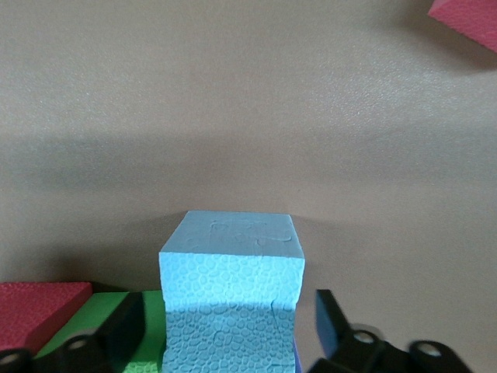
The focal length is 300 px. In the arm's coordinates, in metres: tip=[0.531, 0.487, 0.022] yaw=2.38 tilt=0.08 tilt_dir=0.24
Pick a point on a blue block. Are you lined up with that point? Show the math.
Blue block: at (231, 266)
Spot straight below the gripper: (230, 297)
Gap right in the picture ~ 0.005 m
Gap up in the picture ~ 0.035 m
Picture right, in the arm's axes = (cos(yaw), sin(yaw)) = (cos(2.38), sin(2.38)) = (-0.724, 0.690)
Picture up, in the arm's axes = (-sin(yaw), cos(yaw)) = (-0.690, -0.724)
Move = gap right * picture right + gap up * picture up = 0.005 * (-0.724, 0.690) + 0.035 * (-0.690, -0.724) = (-0.028, -0.022) m
Target = tip + move = (0.531, 0.487) + (-0.028, -0.022) = (0.503, 0.465) m
Distance to move = sqrt((-0.028)**2 + (-0.022)**2) = 0.036 m
Lined up (within 0.02 m)? 0.036 >= 0.02, so no
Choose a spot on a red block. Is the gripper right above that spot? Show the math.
Red block: at (35, 308)
Spot straight below the gripper: (230, 297)
Gap right in the picture ~ -0.101 m
Gap up in the picture ~ -0.001 m
Picture right, in the arm's axes = (cos(yaw), sin(yaw)) = (cos(2.38), sin(2.38)) = (-0.724, 0.690)
Picture up, in the arm's axes = (-sin(yaw), cos(yaw)) = (-0.690, -0.724)
Move = gap right * picture right + gap up * picture up = -0.101 * (-0.724, 0.690) + (-0.001) * (-0.690, -0.724) = (0.074, -0.069) m
Target = tip + move = (0.531, 0.487) + (0.074, -0.069) = (0.605, 0.418) m
Distance to move = sqrt(0.074**2 + (-0.069)**2) = 0.101 m
Lined up (within 0.02 m)? 0.101 >= 0.02, so no
